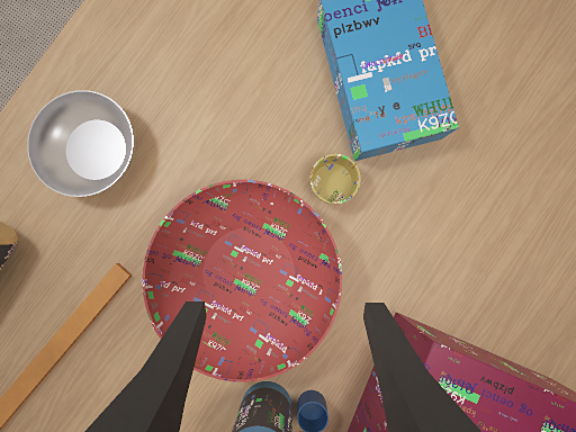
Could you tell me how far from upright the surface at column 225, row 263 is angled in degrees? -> 90
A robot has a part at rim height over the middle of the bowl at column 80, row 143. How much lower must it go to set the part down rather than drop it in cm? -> 2.6
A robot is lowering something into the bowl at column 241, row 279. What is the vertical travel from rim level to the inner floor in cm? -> 4.5
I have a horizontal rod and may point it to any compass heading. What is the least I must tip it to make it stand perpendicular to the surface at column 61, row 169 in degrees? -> 54
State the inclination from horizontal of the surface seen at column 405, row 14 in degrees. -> 0
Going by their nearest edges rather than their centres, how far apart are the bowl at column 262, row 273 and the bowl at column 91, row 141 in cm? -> 6.8
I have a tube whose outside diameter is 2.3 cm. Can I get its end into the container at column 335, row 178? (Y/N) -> Y
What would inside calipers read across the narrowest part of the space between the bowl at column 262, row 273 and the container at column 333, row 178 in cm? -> 1.9
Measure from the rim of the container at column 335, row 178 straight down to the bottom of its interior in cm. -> 2.5
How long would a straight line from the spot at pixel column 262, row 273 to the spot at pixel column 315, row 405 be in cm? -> 14.4
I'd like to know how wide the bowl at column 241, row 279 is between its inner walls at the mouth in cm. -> 17.8
